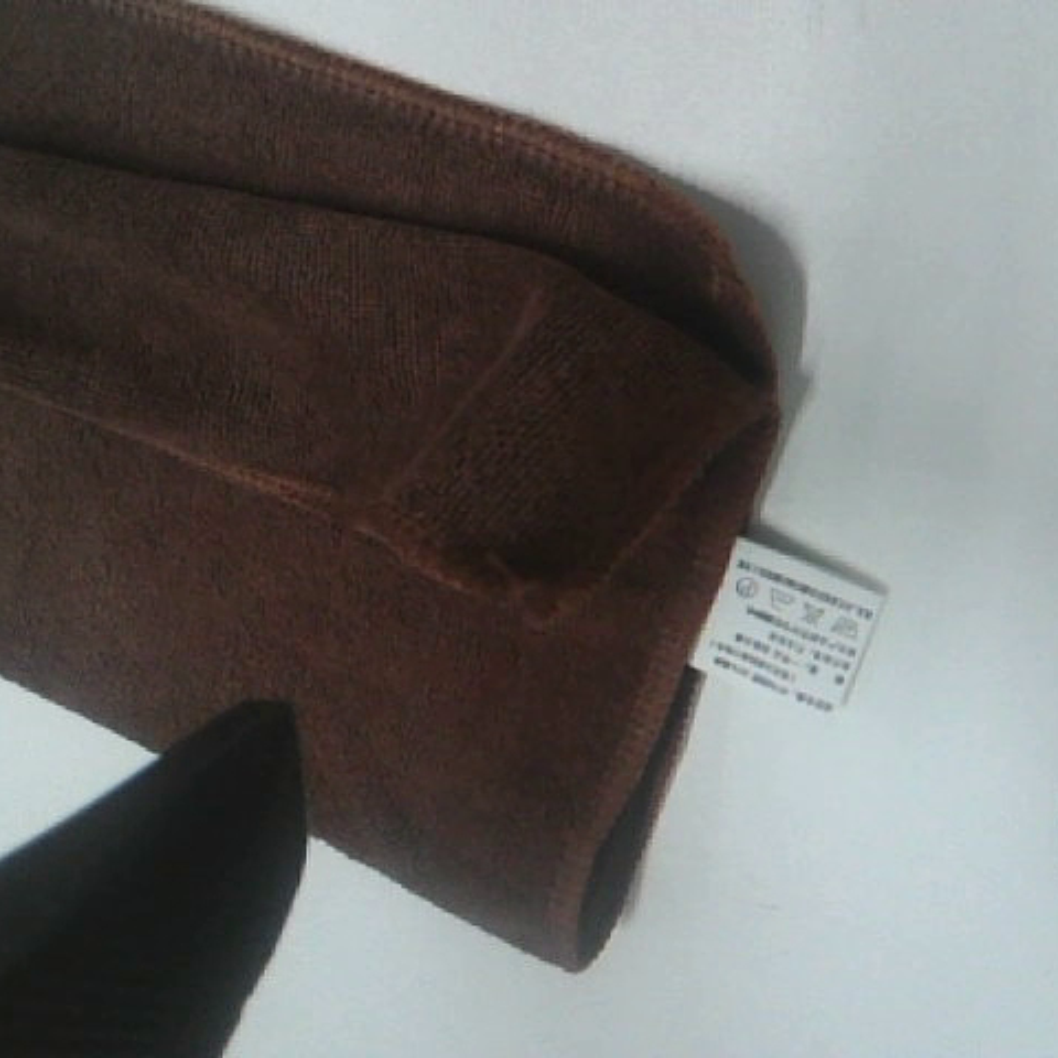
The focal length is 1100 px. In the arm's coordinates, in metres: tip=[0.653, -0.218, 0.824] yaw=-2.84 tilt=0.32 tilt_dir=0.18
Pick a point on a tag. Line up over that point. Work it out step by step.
Tag: pixel (787, 627)
Where the gripper would land: (818, 531)
Offset right in the picture ≈ -0.005 m
Offset up in the picture ≈ -0.019 m
Picture right, in the arm's axes = (cos(yaw), sin(yaw)) = (cos(-2.84), sin(-2.84)) = (-0.955, -0.297)
Picture up, in the arm's axes = (-sin(yaw), cos(yaw)) = (0.297, -0.955)
Move = offset right * picture right + offset up * picture up = -0.005 * (-0.955, -0.297) + (-0.019) * (0.297, -0.955) = (-0.001, 0.020) m
New position = tip + move = (0.653, -0.218) + (-0.001, 0.020) = (0.652, -0.198) m
Length of the move = sqrt((-0.001)^2 + 0.020^2) = 0.02002 m
Lined up before moving (within 0.02 m)? 0.02002 >= 0.02, so no
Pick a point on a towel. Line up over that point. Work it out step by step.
Towel: pixel (378, 386)
Where the gripper would land: (818, 531)
Offset right in the picture ≈ -0.082 m
Offset up in the picture ≈ 0.020 m
Picture right, in the arm's axes = (cos(yaw), sin(yaw)) = (cos(-2.84), sin(-2.84)) = (-0.955, -0.297)
Picture up, in the arm's axes = (-sin(yaw), cos(yaw)) = (0.297, -0.955)
Move = offset right * picture right + offset up * picture up = -0.082 * (-0.955, -0.297) + 0.020 * (0.297, -0.955) = (0.084, 0.005) m
New position = tip + move = (0.653, -0.218) + (0.084, 0.005) = (0.737, -0.213) m
Length of the move = sqrt(0.084^2 + 0.005^2) = 0.084 m
Lined up before moving (within 0.02 m)? 0.084 >= 0.02, so no
